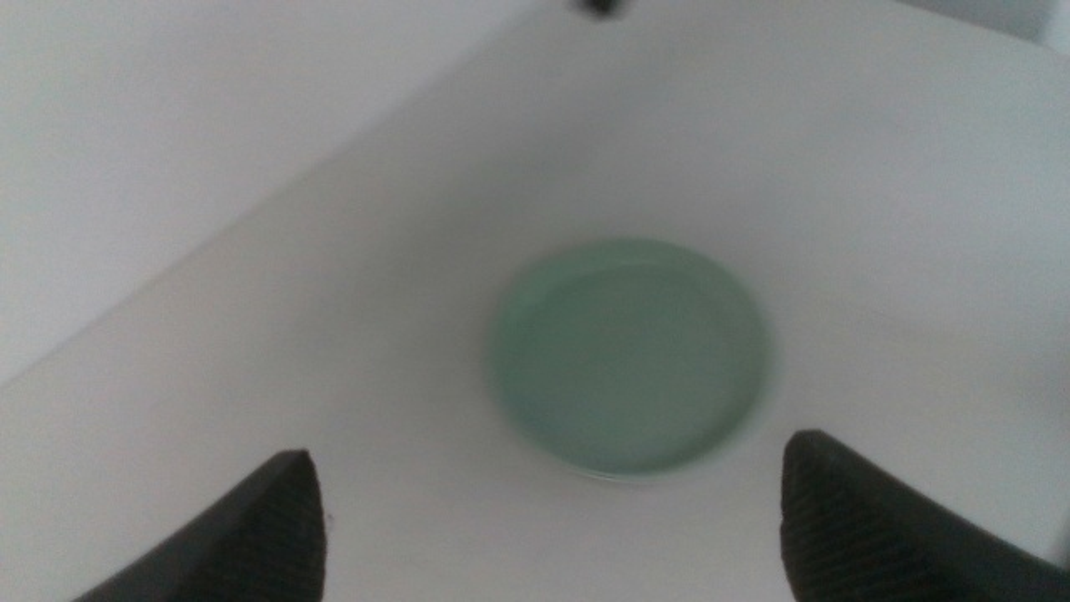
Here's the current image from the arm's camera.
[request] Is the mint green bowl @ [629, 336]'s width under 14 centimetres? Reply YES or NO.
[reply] NO
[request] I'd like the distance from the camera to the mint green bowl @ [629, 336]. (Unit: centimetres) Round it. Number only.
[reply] 53
